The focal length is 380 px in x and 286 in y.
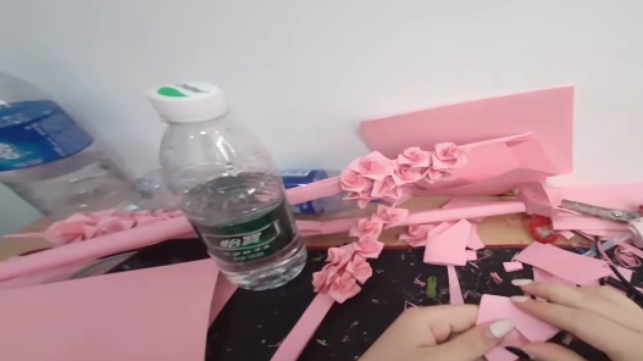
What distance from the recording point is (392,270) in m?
0.36

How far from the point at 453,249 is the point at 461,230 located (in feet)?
0.09

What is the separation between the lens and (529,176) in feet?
1.12

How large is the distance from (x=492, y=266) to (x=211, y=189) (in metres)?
0.24

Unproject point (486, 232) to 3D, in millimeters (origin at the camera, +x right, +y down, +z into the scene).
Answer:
(163, 74, 375)

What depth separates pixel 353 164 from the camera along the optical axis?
0.36 metres

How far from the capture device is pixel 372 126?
370mm

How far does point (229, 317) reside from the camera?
0.36 meters

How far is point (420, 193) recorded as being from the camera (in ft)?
1.44

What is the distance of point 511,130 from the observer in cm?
34.4

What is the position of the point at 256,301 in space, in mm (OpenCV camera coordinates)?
(-47, 131, 370)

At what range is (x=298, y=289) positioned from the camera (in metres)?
0.37

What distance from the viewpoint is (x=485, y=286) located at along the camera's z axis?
322 millimetres

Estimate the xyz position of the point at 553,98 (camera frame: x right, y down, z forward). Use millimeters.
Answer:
(208, -102, 310)
